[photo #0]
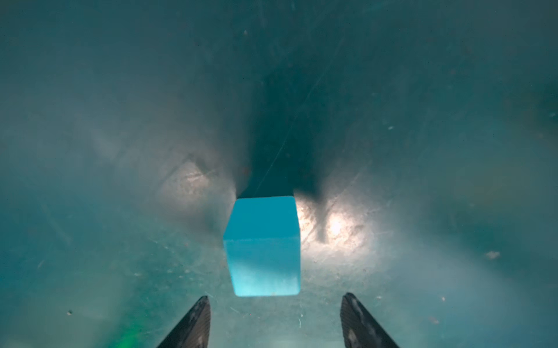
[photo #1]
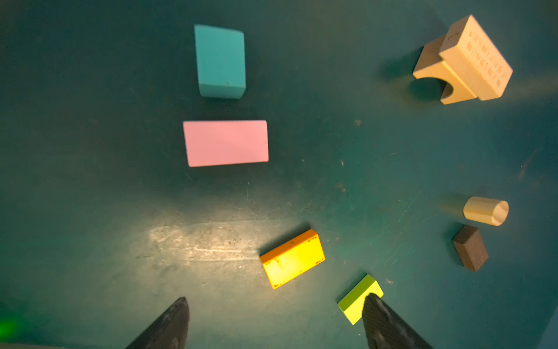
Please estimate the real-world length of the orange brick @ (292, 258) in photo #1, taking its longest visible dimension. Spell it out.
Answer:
fifty-eight millimetres
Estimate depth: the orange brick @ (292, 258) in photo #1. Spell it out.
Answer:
one hundred eighty millimetres
